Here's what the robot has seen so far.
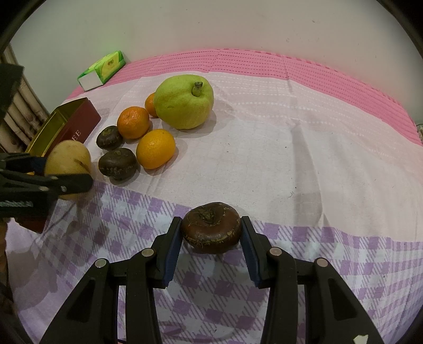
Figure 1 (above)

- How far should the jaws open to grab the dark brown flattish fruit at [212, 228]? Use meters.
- 0.038 meters.
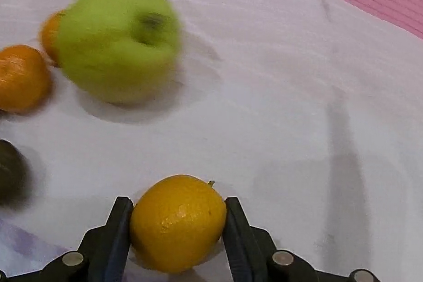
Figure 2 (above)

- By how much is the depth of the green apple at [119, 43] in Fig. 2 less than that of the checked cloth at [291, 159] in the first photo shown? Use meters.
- 0.038 meters.
